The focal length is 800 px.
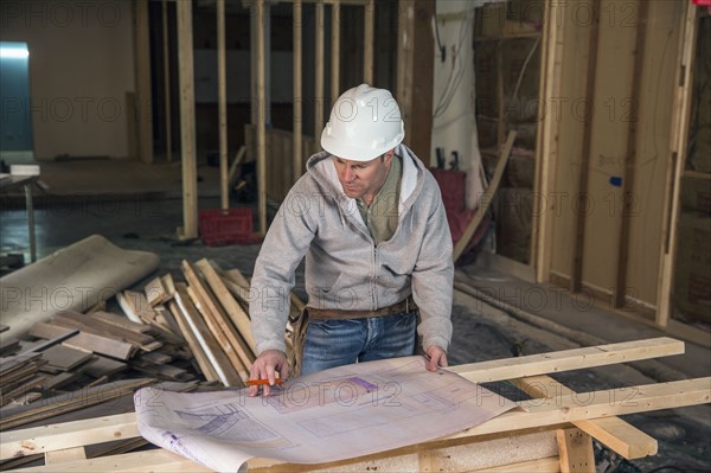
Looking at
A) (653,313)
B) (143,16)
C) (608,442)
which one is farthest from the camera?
(143,16)

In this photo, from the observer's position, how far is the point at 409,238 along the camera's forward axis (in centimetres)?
254

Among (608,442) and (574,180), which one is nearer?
(608,442)

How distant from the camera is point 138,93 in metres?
14.1

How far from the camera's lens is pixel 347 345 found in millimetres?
2703

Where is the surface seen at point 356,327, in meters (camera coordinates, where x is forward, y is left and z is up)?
(2.68, 0.00, -0.31)

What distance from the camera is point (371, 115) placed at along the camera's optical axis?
2.29m

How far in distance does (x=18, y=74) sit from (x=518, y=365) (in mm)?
13066

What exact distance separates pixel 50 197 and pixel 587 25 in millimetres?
7147

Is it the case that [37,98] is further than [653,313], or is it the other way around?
[37,98]

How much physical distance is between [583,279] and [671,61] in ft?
6.02

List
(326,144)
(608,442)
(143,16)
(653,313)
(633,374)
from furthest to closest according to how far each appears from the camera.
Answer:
(143,16) > (653,313) > (633,374) > (326,144) > (608,442)

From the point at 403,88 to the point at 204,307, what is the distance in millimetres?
3549

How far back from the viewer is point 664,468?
3541 millimetres

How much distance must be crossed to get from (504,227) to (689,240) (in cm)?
208

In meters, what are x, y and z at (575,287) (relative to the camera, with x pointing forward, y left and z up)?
(6.24, -1.72, -0.40)

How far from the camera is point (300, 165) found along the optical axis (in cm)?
825

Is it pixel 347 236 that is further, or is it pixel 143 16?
pixel 143 16

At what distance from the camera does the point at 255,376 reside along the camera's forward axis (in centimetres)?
215

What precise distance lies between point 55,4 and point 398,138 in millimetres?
13163

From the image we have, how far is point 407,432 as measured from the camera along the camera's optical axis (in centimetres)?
186

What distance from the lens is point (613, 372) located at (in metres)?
4.71

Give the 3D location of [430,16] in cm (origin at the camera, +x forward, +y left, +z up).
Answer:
(753, -71, 209)
